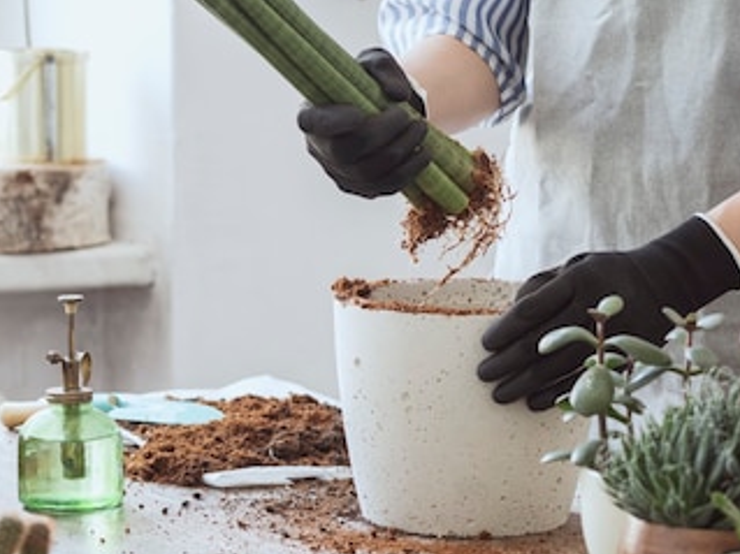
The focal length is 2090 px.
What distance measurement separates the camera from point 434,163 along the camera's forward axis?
1874 mm

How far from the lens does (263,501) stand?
178 cm

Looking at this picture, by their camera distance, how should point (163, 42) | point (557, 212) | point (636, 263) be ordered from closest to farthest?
point (636, 263), point (557, 212), point (163, 42)

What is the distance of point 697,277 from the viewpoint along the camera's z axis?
1.92 metres

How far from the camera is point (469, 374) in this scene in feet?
5.45

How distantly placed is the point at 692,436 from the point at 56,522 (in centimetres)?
59

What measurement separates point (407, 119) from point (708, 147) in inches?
17.0

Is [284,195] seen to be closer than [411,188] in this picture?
No

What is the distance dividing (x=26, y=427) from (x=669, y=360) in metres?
0.58

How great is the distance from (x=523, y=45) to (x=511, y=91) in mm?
53

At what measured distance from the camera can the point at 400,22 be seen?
2369 mm

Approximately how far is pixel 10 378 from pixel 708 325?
7.24ft

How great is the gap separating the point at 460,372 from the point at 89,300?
6.47 ft

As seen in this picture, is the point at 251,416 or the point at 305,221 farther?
the point at 305,221

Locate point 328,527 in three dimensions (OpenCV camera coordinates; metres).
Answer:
(-0.03, 0.20, 1.70)

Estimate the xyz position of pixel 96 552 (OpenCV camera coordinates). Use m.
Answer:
(-0.21, 0.21, 1.61)

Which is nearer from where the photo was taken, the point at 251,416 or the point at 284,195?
the point at 251,416

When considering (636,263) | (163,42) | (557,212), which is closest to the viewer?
(636,263)

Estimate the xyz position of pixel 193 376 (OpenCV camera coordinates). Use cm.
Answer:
(-29, 16, 342)

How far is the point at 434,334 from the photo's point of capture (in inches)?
65.0

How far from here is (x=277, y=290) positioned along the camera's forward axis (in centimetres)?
349

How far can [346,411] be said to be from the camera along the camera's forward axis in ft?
5.66

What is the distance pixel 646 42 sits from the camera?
7.07ft
